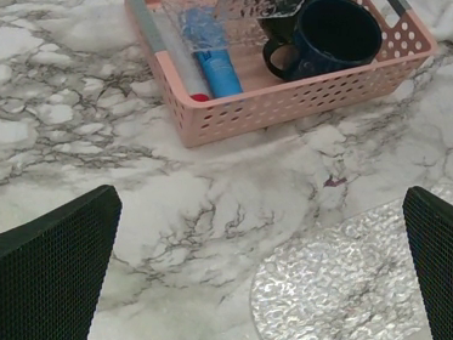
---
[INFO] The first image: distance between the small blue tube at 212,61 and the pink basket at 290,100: 0.095 metres.
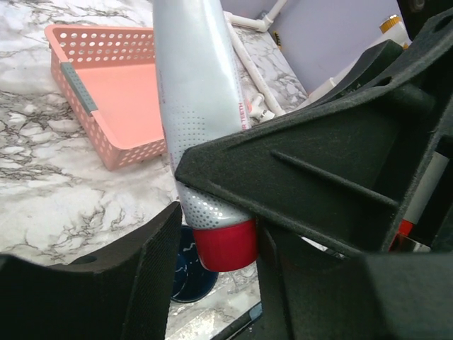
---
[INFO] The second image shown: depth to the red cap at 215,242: 0.109 metres.
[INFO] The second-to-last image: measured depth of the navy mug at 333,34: 0.506 metres.
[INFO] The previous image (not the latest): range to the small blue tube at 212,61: 0.488 metres.
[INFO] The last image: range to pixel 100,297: 0.061 metres.
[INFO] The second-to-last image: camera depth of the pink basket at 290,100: 0.454 metres.
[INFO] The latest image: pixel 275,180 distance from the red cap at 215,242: 0.033 metres.
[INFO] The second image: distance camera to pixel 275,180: 0.103 metres.
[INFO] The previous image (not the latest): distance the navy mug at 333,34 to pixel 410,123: 0.139 metres.
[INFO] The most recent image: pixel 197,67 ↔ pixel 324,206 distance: 0.070 metres.
